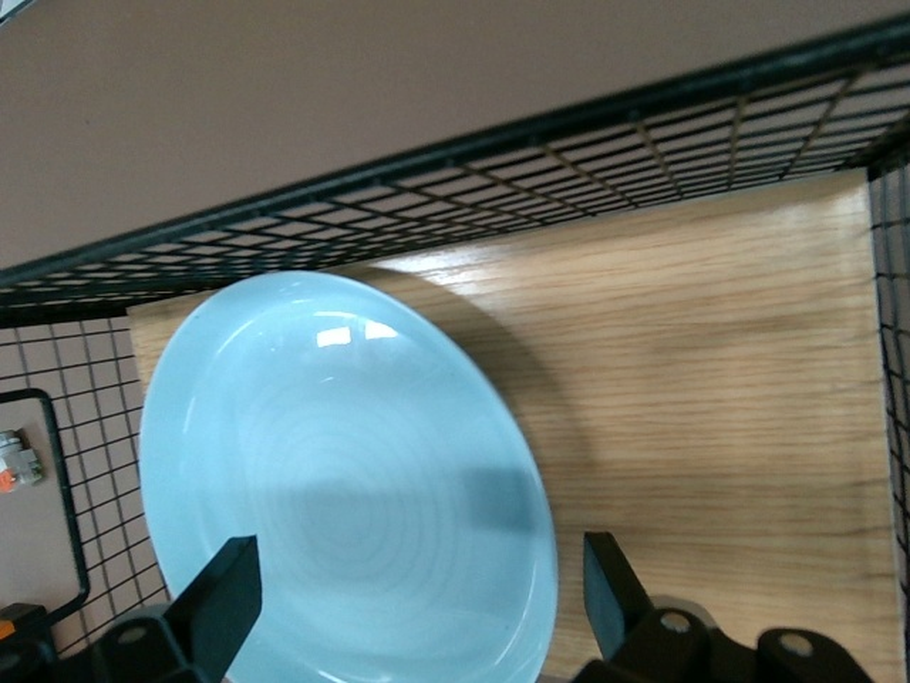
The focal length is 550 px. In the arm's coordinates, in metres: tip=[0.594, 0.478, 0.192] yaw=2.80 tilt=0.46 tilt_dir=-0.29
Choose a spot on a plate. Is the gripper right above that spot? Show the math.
Plate: pixel (317, 423)
Going straight down, the gripper lands at: (464, 505)
Gap right in the image ≈ -0.062 m
Gap up in the image ≈ 0.022 m
Image right, in the arm's axes = (cos(yaw), sin(yaw)) = (cos(2.80), sin(2.80)) = (-0.942, 0.335)
Image up, in the arm's axes = (-sin(yaw), cos(yaw)) = (-0.335, -0.942)
Move = gap right × image right + gap up × image up = -0.062 × (-0.942, 0.335) + 0.022 × (-0.335, -0.942) = (0.051, -0.041) m
Goal = tip + move = (0.594, 0.478) + (0.051, -0.041) = (0.645, 0.437) m
Length of the move = √(0.051² + (-0.041)²) = 0.065 m
Lined up (within 0.02 m)? 0.065 ≥ 0.02, so no
